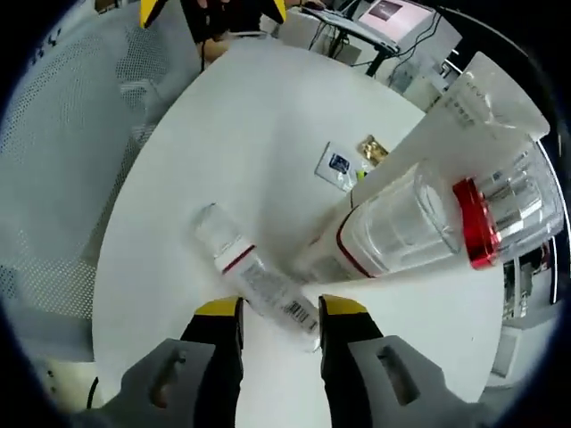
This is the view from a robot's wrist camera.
What's farther from the viewpoint: pixel (254, 204) or pixel (179, 249)?
[a] pixel (179, 249) [b] pixel (254, 204)

b

How far off is pixel (146, 193) from whoever took this picture?
[a] 65 mm [b] 287 mm [c] 137 mm [d] 602 mm

c

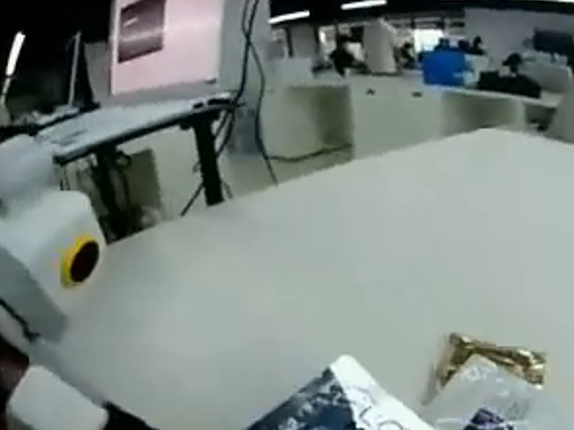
What's farther from the viewpoint: pixel (213, 213) or pixel (358, 148)?
[a] pixel (213, 213) [b] pixel (358, 148)

b

How far off is pixel (501, 156) from whoever took this picture?
[a] 1401 mm [b] 695 mm

b

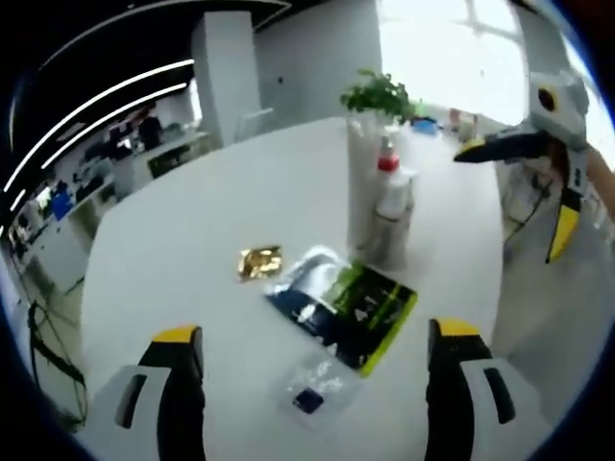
What's farther from the viewpoint: pixel (355, 318) or pixel (337, 259)?
[a] pixel (355, 318) [b] pixel (337, 259)

b

How far off is pixel (250, 154) from whoever took this picture?
[a] 1582 mm [b] 3249 mm [c] 770 mm [d] 6672 mm

c

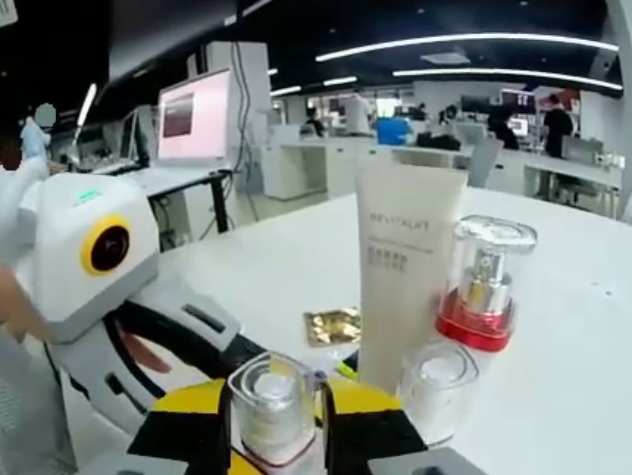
What's farther from the viewpoint: pixel (432, 9) or pixel (481, 74)?
[a] pixel (481, 74) [b] pixel (432, 9)

a

How far off is pixel (84, 313) from whoever took this picture?
[a] 210 mm [b] 109 mm

b

